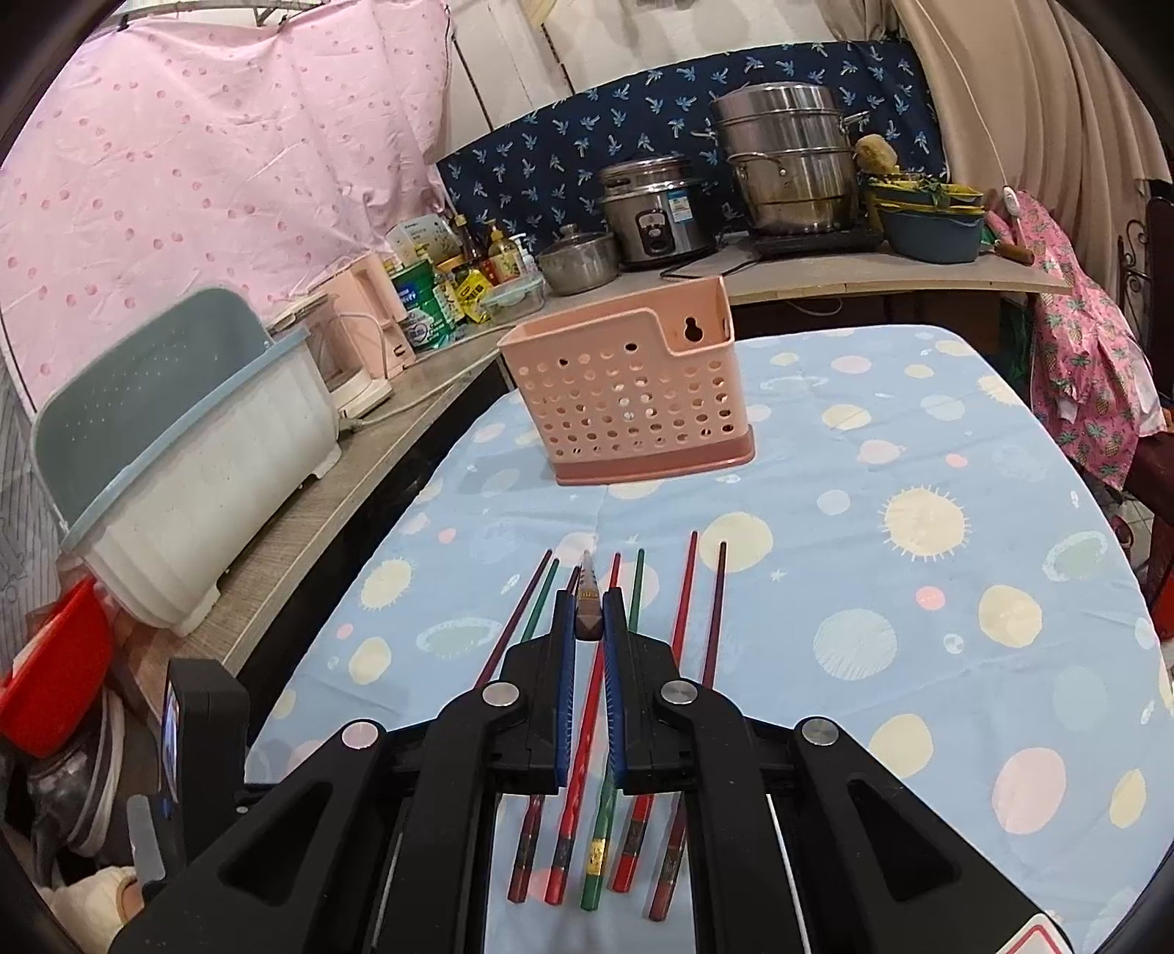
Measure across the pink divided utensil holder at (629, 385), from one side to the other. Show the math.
True size ≈ 16.0 cm
Edges: (609, 299), (642, 479)
Size in pixels = √((642 - 609)² + (479 - 299)²) = 183 px
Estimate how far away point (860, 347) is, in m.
0.457
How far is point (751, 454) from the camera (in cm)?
36.8
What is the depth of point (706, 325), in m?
0.357
